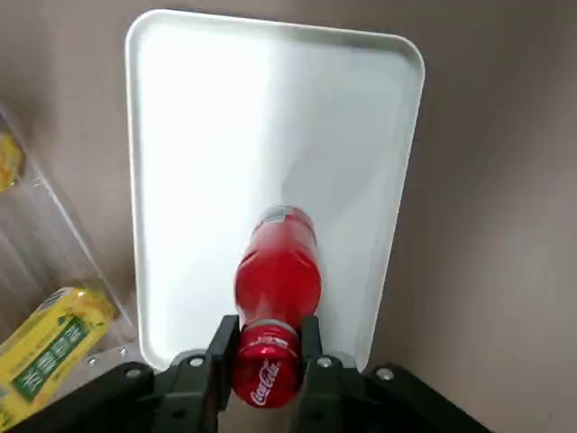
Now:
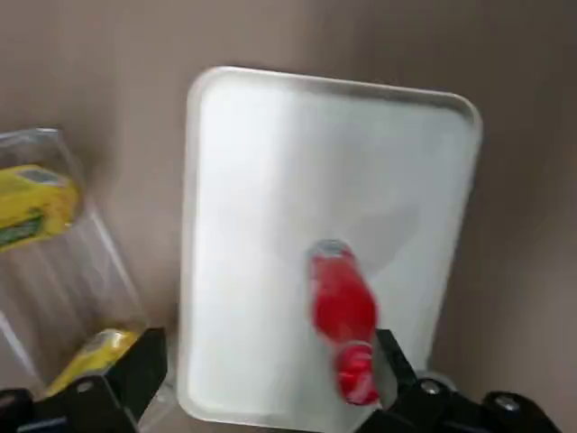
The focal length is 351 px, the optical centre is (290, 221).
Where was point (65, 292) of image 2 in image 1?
[18, 253]
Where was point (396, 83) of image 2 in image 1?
[339, 25]
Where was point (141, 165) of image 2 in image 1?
[83, 119]
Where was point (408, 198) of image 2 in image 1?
[357, 146]
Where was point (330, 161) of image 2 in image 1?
[275, 110]
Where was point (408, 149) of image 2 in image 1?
[355, 95]
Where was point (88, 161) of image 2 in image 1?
[26, 117]
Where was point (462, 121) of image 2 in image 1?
[406, 64]
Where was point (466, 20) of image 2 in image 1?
out of view
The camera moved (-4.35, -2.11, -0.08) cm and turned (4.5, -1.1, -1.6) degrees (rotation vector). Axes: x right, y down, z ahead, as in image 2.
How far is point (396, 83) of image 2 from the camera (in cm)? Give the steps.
Same point in image 1: (339, 25)
Lens distortion: small
Corrected for the turn = (339, 25) rotated by (-4.5, 1.1, 1.6) degrees = (349, 61)
Disparity in x = 349 − 396 = -47 px
Pixels from centre = 349 − 290 = 59 px
Depth = (focal length × move right − pixels from centre × move ahead) / disparity = (351 × (-4.35) − 59 × (-0.08)) / (-47) = (-1526.85 − (-4.72)) / (-47) = -1522.13 / (-47) = 32.4 cm
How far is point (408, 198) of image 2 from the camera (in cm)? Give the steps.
Same point in image 1: (357, 146)
Lens distortion: small
Corrected for the turn = (357, 146) rotated by (-4.5, 1.1, 1.6) degrees = (365, 176)
Disparity in x = 365 − 408 = -43 px
Pixels from centre = 365 − 290 = 75 px
Depth = (focal length × move right − pixels from centre × move ahead) / disparity = (351 × (-4.35) − 75 × (-0.08)) / (-43) = (-1526.85 − (-6)) / (-43) = -1520.85 / (-43) = 35.4 cm
